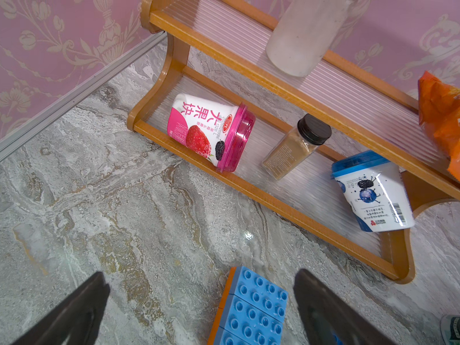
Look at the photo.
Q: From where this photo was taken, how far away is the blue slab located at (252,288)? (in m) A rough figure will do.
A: 0.23 metres
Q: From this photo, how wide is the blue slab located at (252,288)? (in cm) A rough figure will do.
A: 3 centimetres
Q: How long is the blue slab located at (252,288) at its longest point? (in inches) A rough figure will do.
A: 3 inches
